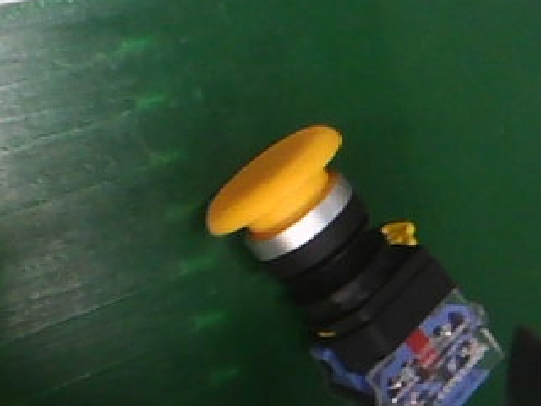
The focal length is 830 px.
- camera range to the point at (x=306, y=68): 22.1 centimeters.
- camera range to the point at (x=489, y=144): 24.1 centimeters.
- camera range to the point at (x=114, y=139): 20.1 centimeters.
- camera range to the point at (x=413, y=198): 23.1 centimeters.
